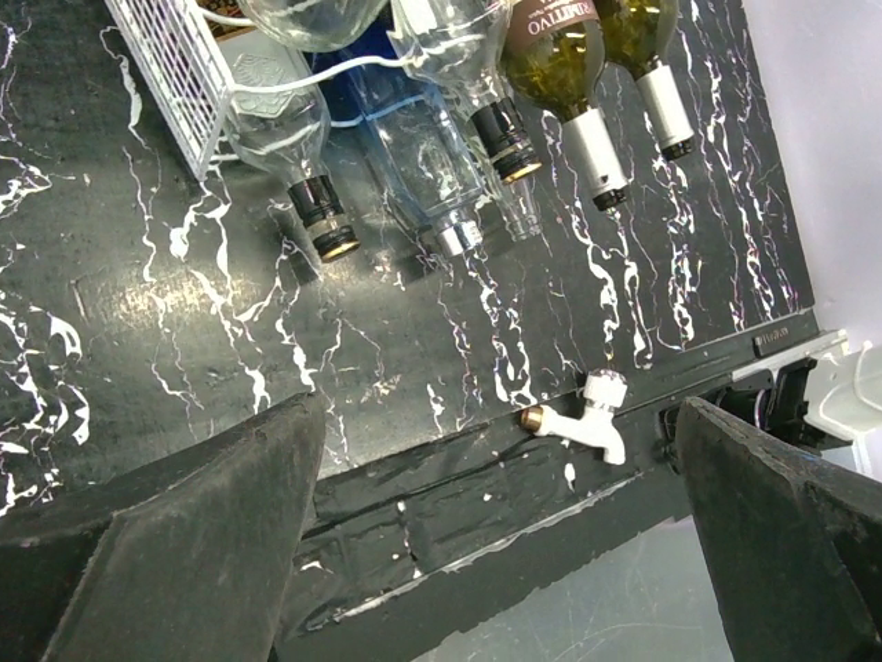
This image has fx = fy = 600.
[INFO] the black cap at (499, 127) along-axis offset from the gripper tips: 25.0 centimeters
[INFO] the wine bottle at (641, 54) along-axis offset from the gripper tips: 37.4 centimeters
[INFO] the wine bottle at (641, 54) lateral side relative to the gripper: right
